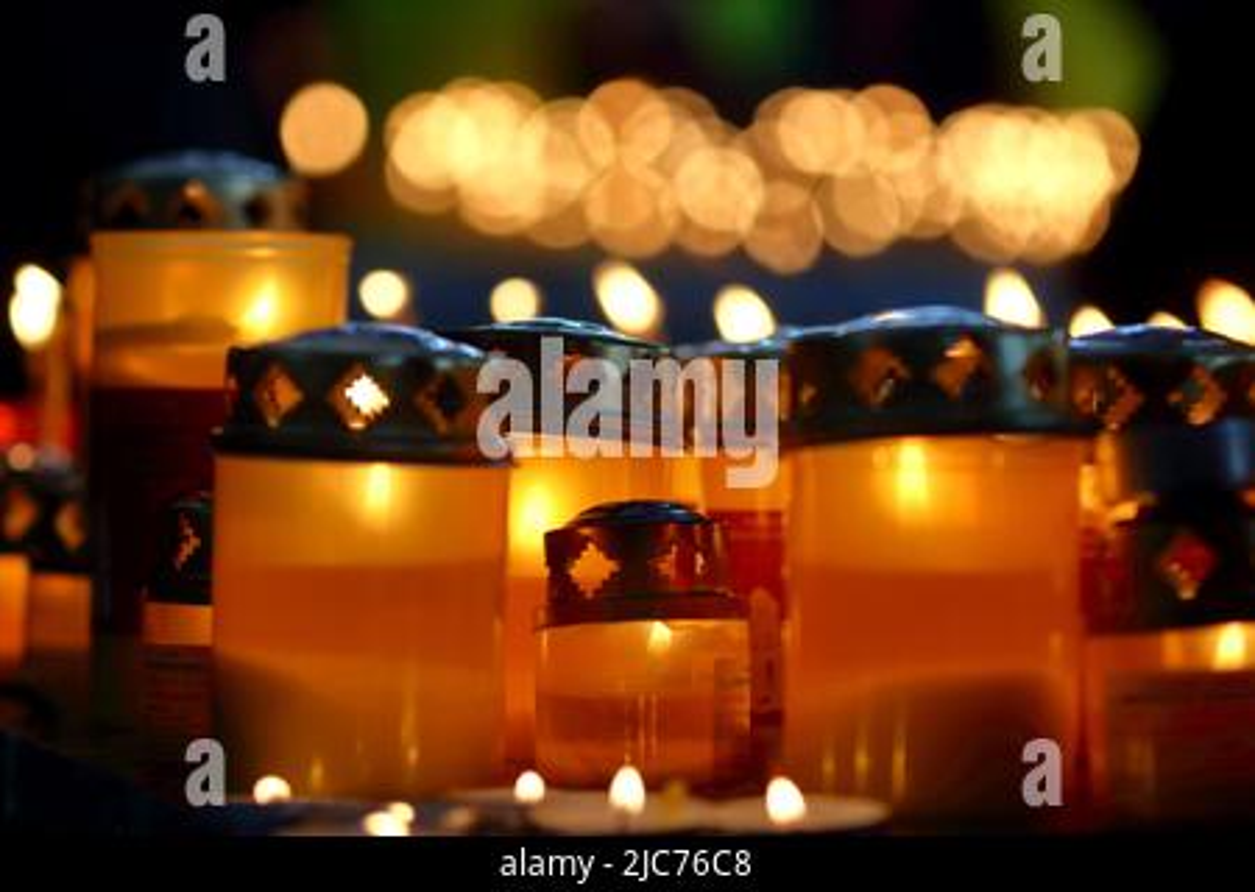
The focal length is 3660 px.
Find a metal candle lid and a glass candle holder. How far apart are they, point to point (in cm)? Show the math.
Metal candle lid: pixel (355, 397), depth: about 89.0 cm
Glass candle holder: pixel (930, 564), depth: about 88.4 cm
Gap in the image plane: about 14.5 cm
Depth gap = 89.0 - 88.4 = 0.6 cm
Distance = sqrt(gap in the image plane^2 + depth gap^2) = sqrt(14.5^2 + 0.6^2) = 14.5 cm
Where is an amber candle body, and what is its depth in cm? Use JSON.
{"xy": [358, 567], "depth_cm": 89.5}
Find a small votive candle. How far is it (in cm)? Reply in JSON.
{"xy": [642, 650], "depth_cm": 89.5}
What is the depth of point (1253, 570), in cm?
89.1
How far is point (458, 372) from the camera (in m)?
0.896
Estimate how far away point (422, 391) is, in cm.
89.2
